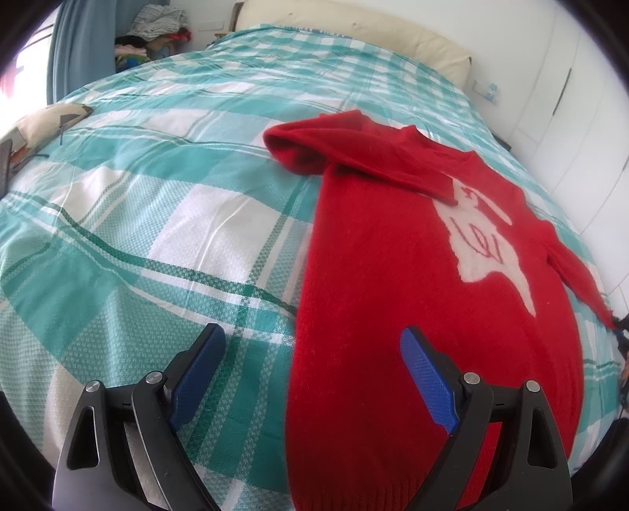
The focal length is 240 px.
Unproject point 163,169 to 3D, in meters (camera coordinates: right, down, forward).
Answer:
(-0.136, -0.084, 0.182)

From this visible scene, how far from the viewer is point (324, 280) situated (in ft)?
0.438

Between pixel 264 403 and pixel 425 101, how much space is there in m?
1.181

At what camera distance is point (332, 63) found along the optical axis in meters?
0.906

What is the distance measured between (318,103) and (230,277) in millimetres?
339

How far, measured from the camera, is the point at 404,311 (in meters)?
0.129

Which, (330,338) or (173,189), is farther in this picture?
(173,189)

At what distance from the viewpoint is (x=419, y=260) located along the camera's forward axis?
15.8 centimetres

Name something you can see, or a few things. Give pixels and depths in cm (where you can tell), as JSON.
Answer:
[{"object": "cream headboard cushion", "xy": [354, 35]}, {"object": "small red sweater", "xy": [393, 275], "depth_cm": 14.5}]

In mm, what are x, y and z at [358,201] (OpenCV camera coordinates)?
(38, -48, 190)

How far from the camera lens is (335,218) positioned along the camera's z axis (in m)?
0.171

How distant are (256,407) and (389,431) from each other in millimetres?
61

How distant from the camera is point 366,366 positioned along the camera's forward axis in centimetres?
10.5

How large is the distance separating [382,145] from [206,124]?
21.8 cm

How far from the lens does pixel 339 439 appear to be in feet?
0.262

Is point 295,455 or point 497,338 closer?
point 295,455

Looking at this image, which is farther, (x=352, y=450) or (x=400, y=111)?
(x=400, y=111)

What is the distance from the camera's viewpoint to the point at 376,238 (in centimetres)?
16.4
